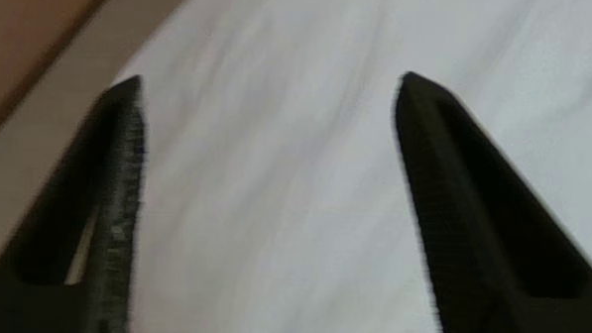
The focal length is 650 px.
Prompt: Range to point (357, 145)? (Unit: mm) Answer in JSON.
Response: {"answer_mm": 495}

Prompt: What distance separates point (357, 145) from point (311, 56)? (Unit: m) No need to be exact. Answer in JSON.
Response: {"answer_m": 0.09}

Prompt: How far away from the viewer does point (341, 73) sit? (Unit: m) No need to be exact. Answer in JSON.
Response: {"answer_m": 0.52}

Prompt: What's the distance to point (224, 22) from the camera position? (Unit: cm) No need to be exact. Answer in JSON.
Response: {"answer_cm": 62}

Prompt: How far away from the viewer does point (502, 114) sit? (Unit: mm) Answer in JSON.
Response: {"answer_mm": 486}

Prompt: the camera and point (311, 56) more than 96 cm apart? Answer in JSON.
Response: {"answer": false}

